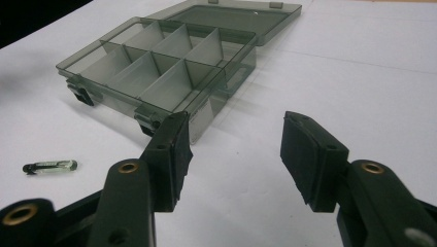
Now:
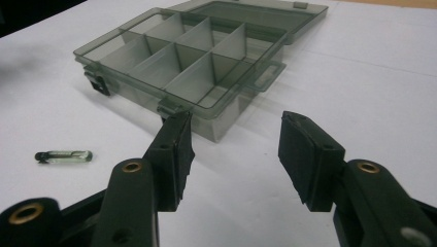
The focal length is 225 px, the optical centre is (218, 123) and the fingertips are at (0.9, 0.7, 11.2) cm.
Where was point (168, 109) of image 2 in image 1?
[144, 117]
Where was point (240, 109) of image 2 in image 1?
[215, 111]
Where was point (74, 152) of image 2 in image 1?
[59, 162]
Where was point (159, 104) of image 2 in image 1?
[135, 112]
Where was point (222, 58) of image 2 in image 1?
[195, 64]
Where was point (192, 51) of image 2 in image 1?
[168, 59]
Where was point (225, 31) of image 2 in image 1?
[201, 36]
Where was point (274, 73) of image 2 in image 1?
[244, 75]
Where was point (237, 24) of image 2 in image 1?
[211, 29]
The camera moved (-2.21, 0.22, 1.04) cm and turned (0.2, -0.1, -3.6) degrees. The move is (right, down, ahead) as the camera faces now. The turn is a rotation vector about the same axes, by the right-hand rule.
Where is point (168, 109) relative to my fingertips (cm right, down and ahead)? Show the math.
Same point in image 1: (144, 117)
Lens distortion: small
With the camera's turn undone = (144, 117) rotated by (-0.2, 0.1, 3.6) degrees = (145, 113)
Disparity in x = 145 - 168 = -23 px
Pixels from centre = 145 - 218 = -73 px
Depth = (focal length * move right - pixels from centre * move ahead) / disparity = (225 * (-2.21) - (-73) * 1.04) / (-23) = (-497.25 - (-75.92)) / (-23) = -421.33 / (-23) = 18.3 cm
Right of the camera = (x - centre x) * depth / focal length = (168 - 218) * 18.3 / 225 = -4.1 cm
Down from the camera = (y - centre y) * depth / focal length = (109 - 123) * 18.3 / 225 = -1.1 cm
From the fingertips = (right, down, depth) - fingertips = (-4.1, -1.1, 18.3) - (0.9, 0.7, 11.2) = (-5.0, -1.8, 7.1) cm
Is that point where the fingertips would close? no
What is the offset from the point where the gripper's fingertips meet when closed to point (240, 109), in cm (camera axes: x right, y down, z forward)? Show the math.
Same point in image 1: (215, 111)
Lens distortion: small
With the camera's turn undone = (215, 111) rotated by (-0.2, 0.1, 3.6) degrees = (216, 112)
Disparity in x = 216 - 240 = -24 px
Pixels from centre = 216 - 218 = -2 px
Depth = (focal length * move right - pixels from centre * move ahead) / disparity = (225 * (-2.21) - (-2) * 1.04) / (-24) = (-497.25 - (-2.08)) / (-24) = -495.17 / (-24) = 20.6 cm
Right of the camera = (x - centre x) * depth / focal length = (240 - 218) * 20.6 / 225 = 2.0 cm
Down from the camera = (y - centre y) * depth / focal length = (109 - 123) * 20.6 / 225 = -1.3 cm
From the fingertips = (right, down, depth) - fingertips = (2.0, -1.3, 20.6) - (0.9, 0.7, 11.2) = (1.1, -2.0, 9.4) cm
Is that point where the fingertips would close? no
